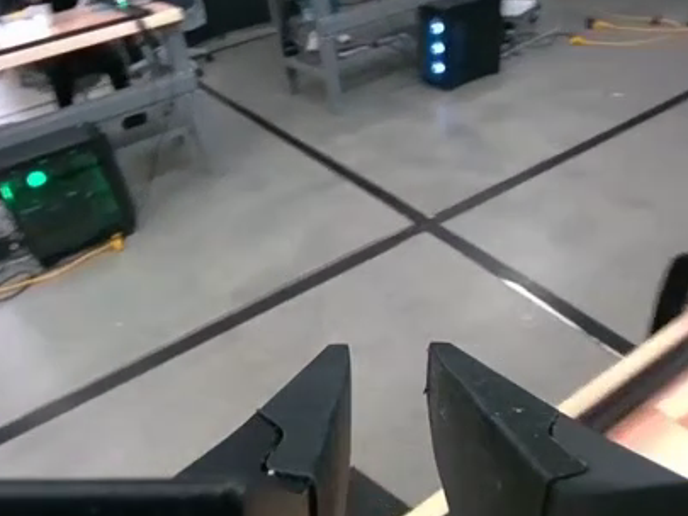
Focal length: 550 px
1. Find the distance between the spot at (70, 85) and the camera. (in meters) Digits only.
2.68
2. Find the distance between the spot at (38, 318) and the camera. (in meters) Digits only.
2.26
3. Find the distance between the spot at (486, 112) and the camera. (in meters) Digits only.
3.32
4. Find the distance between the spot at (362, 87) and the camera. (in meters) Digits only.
3.98
